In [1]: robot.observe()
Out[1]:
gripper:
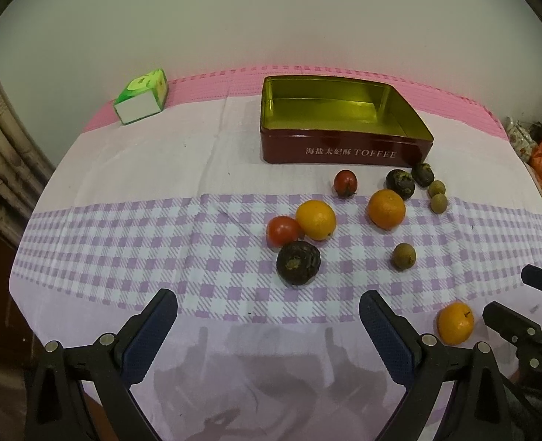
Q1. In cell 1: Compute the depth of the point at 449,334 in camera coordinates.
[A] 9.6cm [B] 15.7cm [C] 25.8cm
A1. B

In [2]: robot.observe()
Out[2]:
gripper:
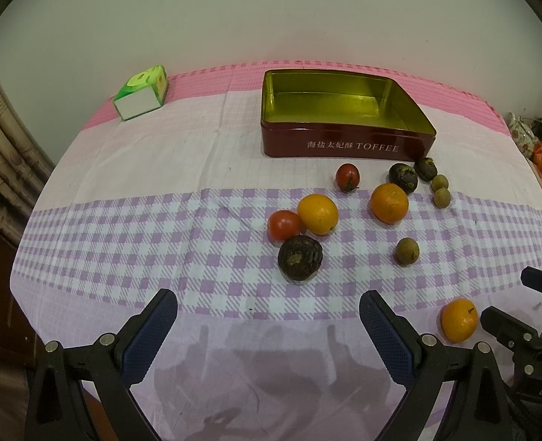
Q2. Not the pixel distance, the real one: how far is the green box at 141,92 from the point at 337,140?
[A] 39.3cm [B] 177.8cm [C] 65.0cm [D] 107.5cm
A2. A

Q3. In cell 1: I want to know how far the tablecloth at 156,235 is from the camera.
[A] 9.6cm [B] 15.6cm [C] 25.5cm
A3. C

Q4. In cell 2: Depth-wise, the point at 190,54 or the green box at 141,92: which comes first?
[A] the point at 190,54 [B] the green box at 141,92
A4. B

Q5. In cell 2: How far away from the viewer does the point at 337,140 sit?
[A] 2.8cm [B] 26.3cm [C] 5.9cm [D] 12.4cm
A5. B

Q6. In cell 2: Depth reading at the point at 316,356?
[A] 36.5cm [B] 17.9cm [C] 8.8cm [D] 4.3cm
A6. B

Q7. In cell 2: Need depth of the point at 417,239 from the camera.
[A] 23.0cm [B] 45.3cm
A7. A

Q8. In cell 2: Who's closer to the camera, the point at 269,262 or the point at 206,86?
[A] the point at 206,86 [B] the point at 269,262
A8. B

